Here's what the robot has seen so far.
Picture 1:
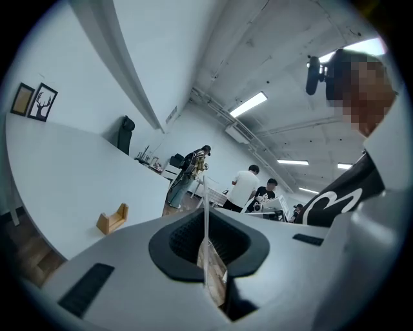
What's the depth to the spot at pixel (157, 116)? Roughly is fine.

5 feet

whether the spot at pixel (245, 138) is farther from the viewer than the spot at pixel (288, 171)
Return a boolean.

False

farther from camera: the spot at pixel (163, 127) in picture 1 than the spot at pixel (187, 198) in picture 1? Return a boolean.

False

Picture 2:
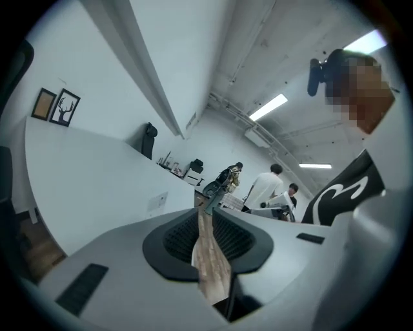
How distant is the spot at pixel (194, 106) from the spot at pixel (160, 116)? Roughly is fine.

3 feet

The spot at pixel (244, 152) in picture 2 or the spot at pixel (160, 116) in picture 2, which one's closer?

The spot at pixel (160, 116) in picture 2

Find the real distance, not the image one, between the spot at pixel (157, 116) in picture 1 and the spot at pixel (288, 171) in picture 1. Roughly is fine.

18 feet

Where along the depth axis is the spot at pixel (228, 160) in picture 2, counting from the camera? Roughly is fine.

11 feet

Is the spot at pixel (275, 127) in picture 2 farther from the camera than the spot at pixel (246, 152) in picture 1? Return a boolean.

False

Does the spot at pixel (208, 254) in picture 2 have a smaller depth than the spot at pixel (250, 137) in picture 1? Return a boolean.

True

